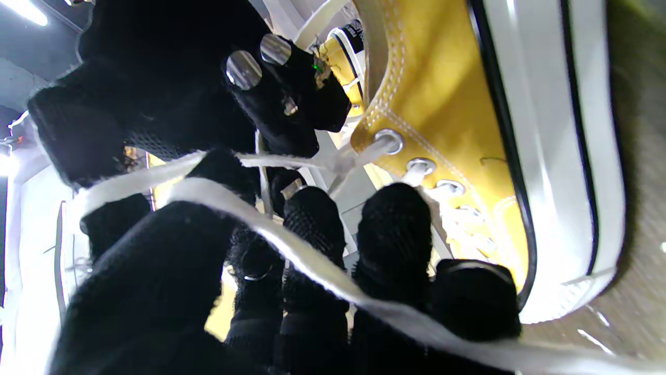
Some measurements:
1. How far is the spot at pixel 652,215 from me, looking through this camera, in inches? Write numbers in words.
Three inches.
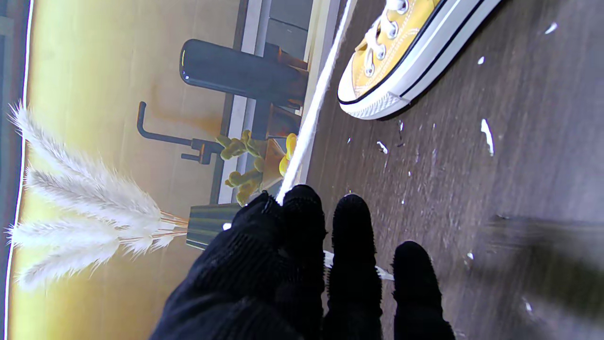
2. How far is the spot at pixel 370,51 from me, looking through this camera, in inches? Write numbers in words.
Eight inches.
